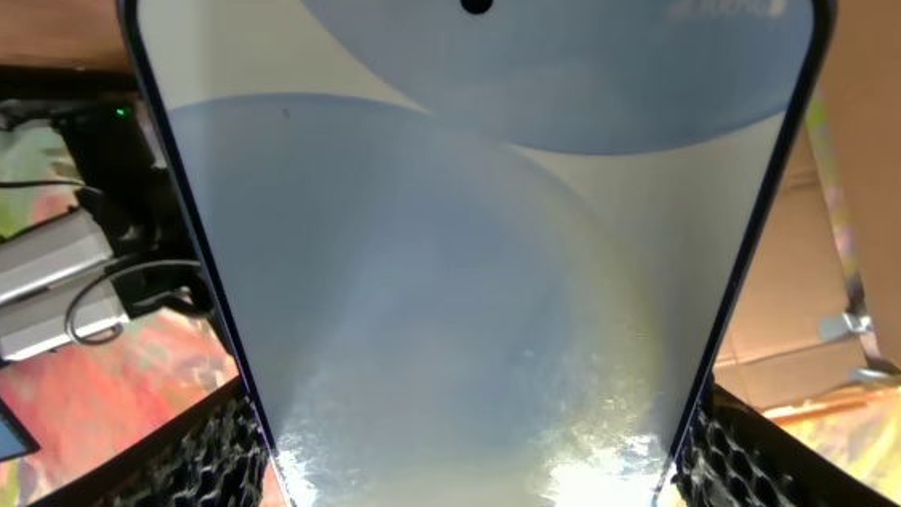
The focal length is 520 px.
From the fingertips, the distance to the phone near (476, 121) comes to 5.7cm.
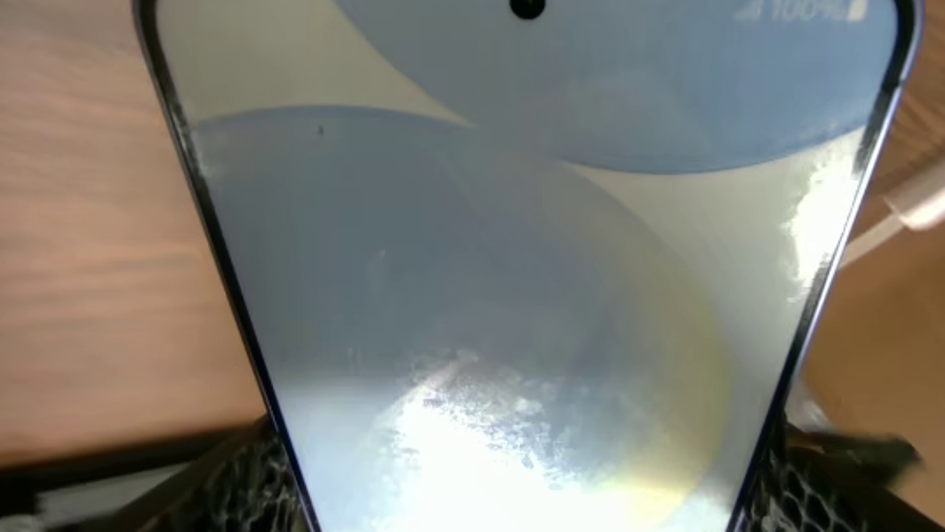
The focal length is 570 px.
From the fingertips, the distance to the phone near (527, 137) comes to 5.7cm.
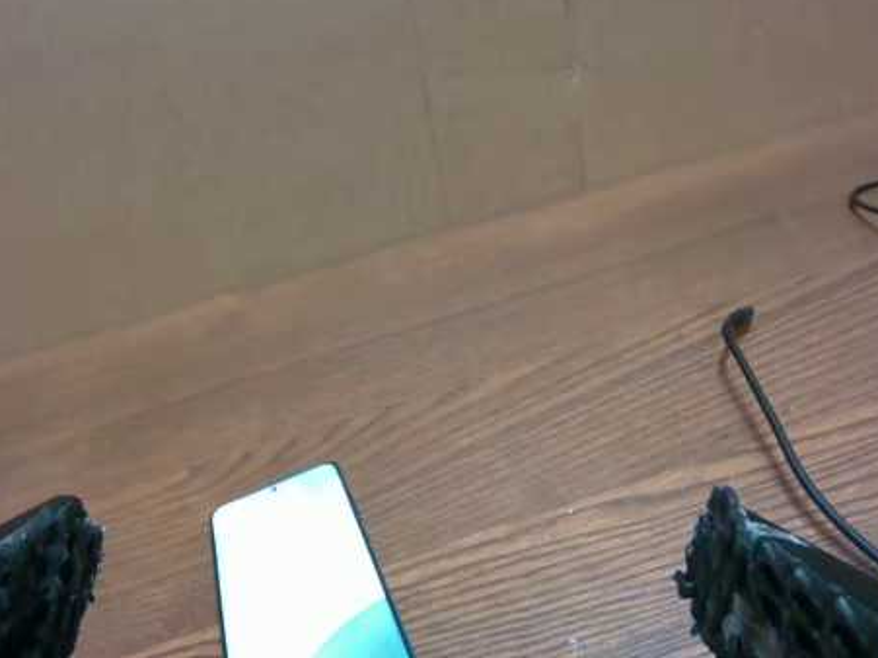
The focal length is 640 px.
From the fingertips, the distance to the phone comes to 21.0cm.
